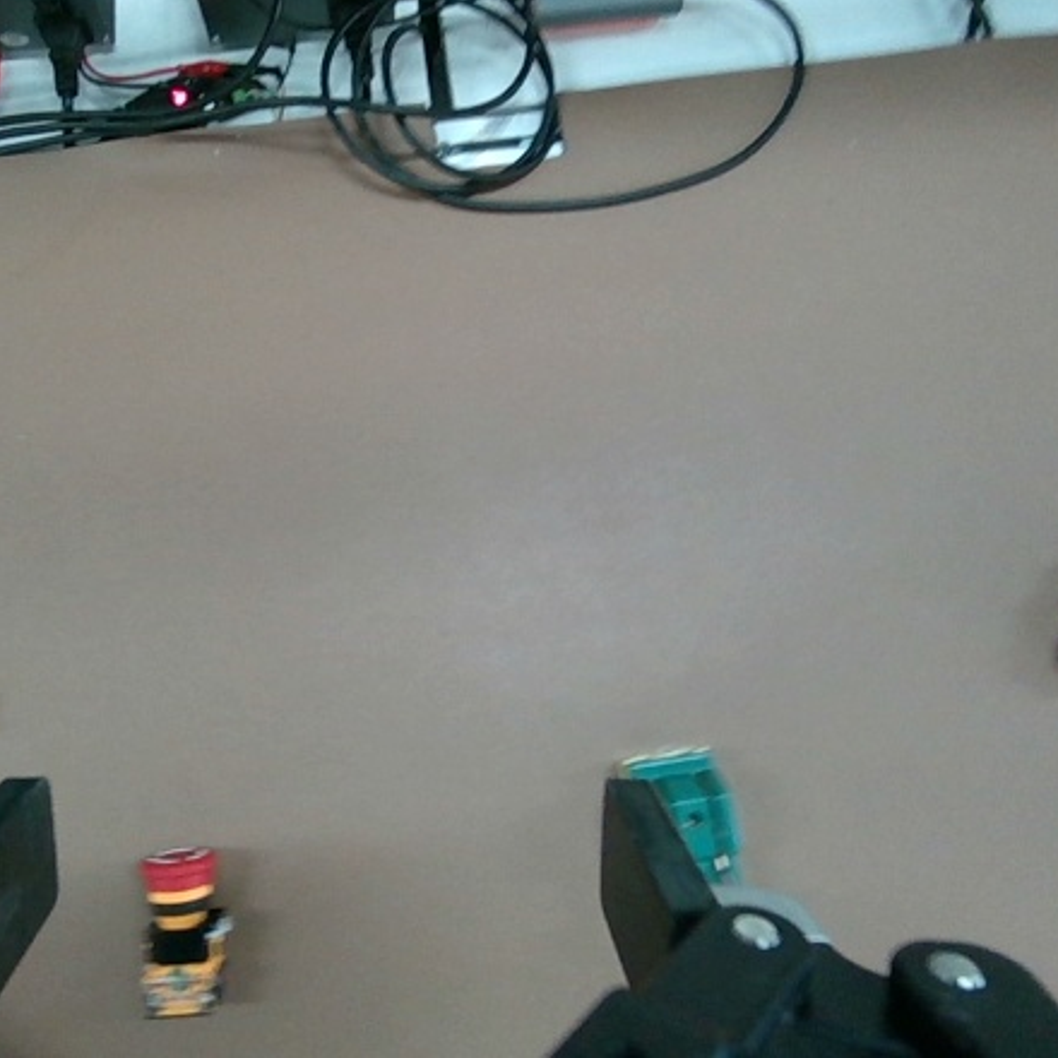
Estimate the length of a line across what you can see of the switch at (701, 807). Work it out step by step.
Actual size ≈ 6.4 cm
Edge pixels: (651, 753), (742, 852)
Size in pixels = √((742 − 651)² + (852 − 753)²) = 134 px
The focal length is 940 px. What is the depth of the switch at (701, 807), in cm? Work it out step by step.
Depth = focal length × actual size / size in pixels = 940 × 6.4 / 134 = 44.9 cm
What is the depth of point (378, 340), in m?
0.552
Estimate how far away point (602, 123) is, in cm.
58.0
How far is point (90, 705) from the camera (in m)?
0.509
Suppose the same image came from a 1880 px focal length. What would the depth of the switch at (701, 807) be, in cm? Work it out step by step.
Depth = focal length × actual size / size in pixels = 1880 × 6.4 / 134 = 89.8 cm
